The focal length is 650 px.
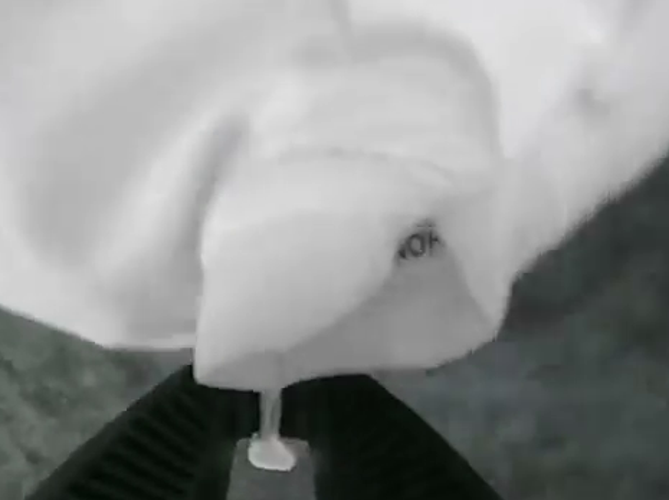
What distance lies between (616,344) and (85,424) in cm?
12.7

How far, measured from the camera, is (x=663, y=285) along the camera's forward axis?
0.12 metres

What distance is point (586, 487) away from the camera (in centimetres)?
15.0

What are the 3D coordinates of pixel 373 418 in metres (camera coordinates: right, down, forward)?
(0.006, 0.028, 0.107)

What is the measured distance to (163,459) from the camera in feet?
0.31

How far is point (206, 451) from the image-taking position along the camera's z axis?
98 mm

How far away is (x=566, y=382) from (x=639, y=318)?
0.068 ft

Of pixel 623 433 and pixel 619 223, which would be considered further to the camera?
pixel 623 433

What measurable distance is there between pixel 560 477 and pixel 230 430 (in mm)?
82

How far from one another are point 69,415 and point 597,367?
4.95 inches

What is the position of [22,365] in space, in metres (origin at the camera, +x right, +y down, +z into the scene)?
(-0.075, 0.028, 0.156)

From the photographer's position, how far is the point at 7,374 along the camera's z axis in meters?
0.16

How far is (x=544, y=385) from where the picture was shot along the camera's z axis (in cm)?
13.6

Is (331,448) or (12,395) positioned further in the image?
(12,395)

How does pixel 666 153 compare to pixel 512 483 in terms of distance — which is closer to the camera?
pixel 666 153

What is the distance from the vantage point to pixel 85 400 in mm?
160

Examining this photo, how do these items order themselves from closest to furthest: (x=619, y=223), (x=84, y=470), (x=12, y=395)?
(x=84, y=470) → (x=619, y=223) → (x=12, y=395)

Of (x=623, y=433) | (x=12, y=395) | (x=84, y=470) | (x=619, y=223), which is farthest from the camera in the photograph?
(x=12, y=395)

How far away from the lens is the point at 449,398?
0.466 ft

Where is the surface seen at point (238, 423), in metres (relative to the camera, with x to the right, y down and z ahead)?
(-0.017, 0.031, 0.116)

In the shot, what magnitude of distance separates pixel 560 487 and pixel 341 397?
0.07 metres

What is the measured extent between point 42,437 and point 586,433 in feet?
0.44

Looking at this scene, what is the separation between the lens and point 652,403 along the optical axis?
134 millimetres
